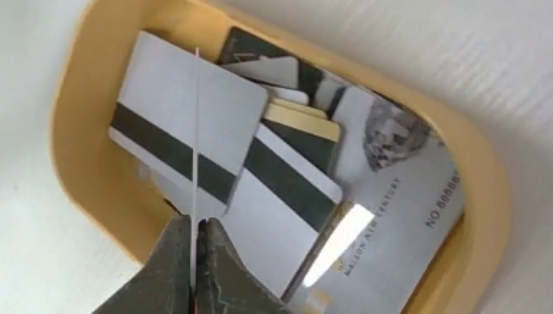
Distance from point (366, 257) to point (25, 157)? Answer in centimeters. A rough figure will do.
24 centimeters.
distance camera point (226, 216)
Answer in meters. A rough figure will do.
0.25 meters.
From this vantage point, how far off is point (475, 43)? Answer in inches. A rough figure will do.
8 inches.
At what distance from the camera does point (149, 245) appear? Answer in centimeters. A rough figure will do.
25 centimeters.
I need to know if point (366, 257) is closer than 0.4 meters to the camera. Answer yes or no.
Yes.
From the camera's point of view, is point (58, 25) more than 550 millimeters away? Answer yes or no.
No.
